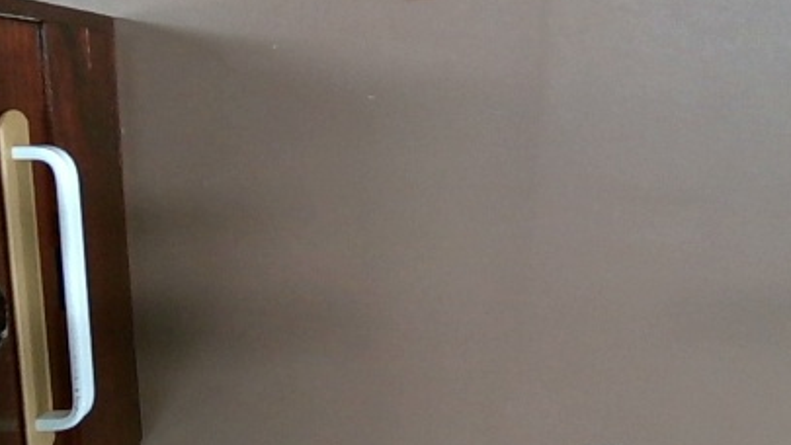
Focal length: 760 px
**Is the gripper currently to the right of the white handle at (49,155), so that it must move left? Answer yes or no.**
yes

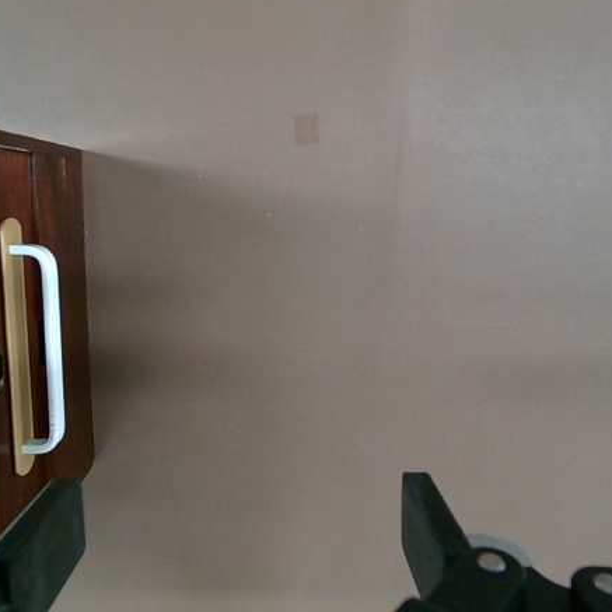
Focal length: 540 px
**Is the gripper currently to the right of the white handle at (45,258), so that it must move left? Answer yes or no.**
yes

